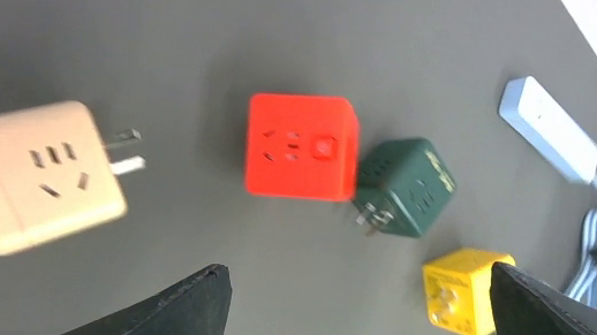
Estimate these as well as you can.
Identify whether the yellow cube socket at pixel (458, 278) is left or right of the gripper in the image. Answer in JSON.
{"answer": "right"}

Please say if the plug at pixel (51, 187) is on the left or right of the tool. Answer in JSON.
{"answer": "left"}

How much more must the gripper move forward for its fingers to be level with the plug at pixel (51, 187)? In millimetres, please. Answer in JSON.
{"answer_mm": 55}

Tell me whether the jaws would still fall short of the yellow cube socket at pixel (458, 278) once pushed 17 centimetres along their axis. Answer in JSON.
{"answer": false}

